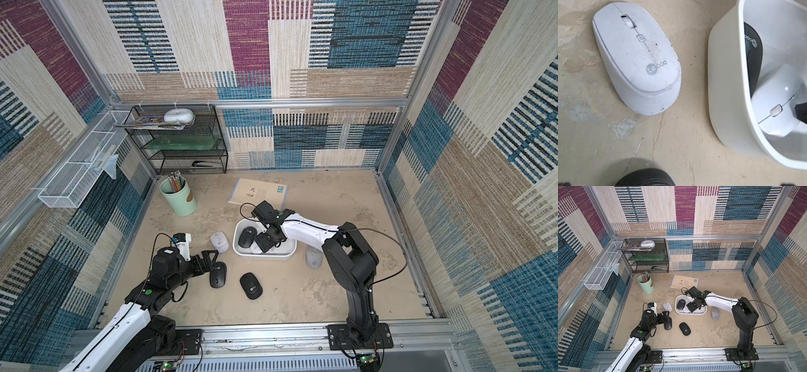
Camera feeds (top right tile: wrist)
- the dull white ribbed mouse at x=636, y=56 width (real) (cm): 5.8
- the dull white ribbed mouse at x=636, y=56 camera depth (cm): 17.7
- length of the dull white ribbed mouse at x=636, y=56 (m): 0.098
